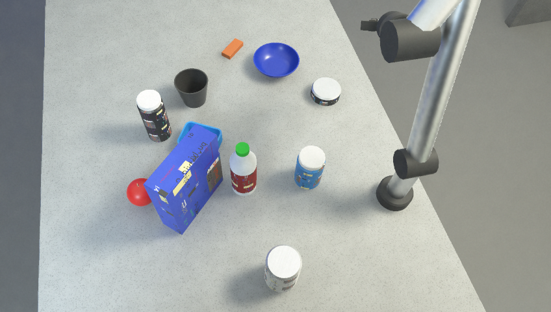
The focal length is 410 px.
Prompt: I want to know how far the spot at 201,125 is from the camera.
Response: In camera coordinates, the spot at 201,125 has a depth of 107.6 cm.

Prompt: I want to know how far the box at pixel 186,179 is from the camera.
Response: In camera coordinates, the box at pixel 186,179 has a depth of 82.3 cm.

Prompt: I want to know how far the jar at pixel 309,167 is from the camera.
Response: In camera coordinates, the jar at pixel 309,167 has a depth of 93.5 cm.

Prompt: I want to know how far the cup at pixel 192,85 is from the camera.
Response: In camera coordinates, the cup at pixel 192,85 has a depth of 115.7 cm.

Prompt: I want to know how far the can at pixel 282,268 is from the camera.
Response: In camera coordinates, the can at pixel 282,268 has a depth of 81.2 cm.

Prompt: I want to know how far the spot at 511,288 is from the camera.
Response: In camera coordinates, the spot at 511,288 has a depth of 180.9 cm.

